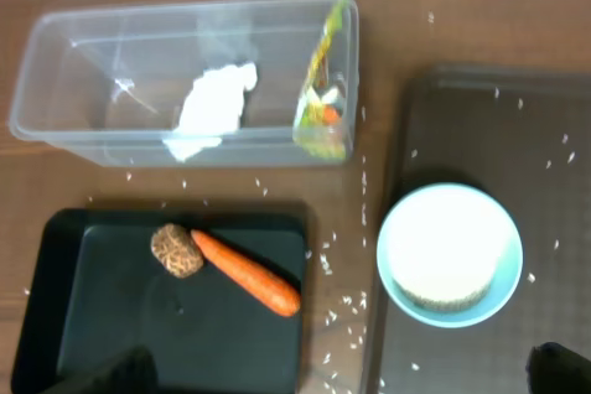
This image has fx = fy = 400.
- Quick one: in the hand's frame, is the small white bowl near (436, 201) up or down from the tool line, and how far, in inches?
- The gripper should go 2.8 in down.
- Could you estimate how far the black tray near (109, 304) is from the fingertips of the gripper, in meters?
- Distance is 0.406 m.
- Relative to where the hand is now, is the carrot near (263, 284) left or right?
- Left for the carrot near (263, 284).
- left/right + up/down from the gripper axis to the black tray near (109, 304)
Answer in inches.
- It's 9.6 in to the left and 7.4 in down in the gripper's frame.
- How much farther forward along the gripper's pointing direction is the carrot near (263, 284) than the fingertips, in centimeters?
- Approx. 23.6 cm.
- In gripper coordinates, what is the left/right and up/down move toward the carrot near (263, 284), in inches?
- To line the gripper up with the carrot near (263, 284) in its own frame, it should move 2.9 in to the left and 5.6 in down.
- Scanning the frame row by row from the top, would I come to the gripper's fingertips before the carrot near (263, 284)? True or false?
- False.
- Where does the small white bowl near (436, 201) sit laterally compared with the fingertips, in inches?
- Close to 3.2 in to the right.
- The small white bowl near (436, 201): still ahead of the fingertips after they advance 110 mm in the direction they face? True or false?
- true
